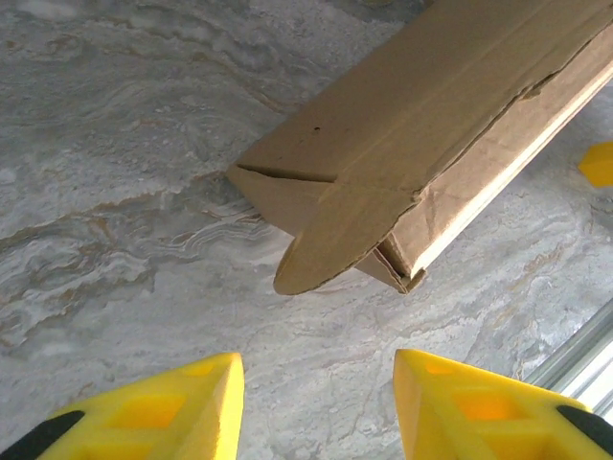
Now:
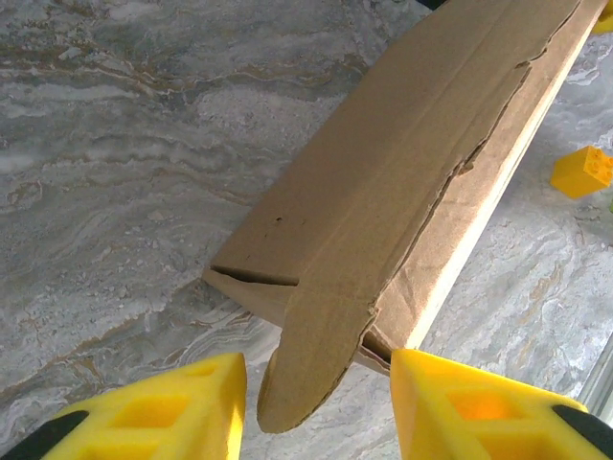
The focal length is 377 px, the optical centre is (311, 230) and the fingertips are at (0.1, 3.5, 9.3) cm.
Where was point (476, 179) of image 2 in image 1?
[522, 126]
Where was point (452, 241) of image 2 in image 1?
[483, 179]
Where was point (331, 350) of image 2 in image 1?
[364, 228]
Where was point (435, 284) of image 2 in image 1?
[456, 214]
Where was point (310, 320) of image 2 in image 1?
[346, 206]
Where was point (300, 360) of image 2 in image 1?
[328, 237]
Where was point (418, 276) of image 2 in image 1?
[443, 202]
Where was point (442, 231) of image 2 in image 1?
[476, 166]
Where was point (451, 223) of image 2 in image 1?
[487, 162]
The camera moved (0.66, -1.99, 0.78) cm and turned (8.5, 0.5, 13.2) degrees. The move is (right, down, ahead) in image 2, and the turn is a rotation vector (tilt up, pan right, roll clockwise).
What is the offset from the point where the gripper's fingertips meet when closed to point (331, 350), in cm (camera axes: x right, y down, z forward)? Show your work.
Same point in image 1: (364, 228)
Lens distortion: small
With the camera's turn undone = (364, 228) rotated by (-8.5, -0.5, -13.2) degrees = (366, 272)
Parallax in y = 272 - 350 = -78 px
Pixels from centre = 272 - 230 = 42 px
Depth = (focal length * move down - pixels from centre * move ahead) / parallax = (377 * (-1.99) - 42 * 0.78) / (-78) = (-750.23 - 32.76) / (-78) = -782.99 / (-78) = 10.0 cm
Right of the camera = (x - centre x) * depth / focal length = (331 - 311) * 10.0 / 377 = 0.5 cm
Down from the camera = (y - centre y) * depth / focal length = (350 - 230) * 10.0 / 377 = 3.2 cm
Offset = (right, down, depth) - fingertips = (0.5, 3.2, 10.0) - (0.1, 3.5, 9.3) = (0.4, -0.3, 0.7) cm
Between the fingers? maybe
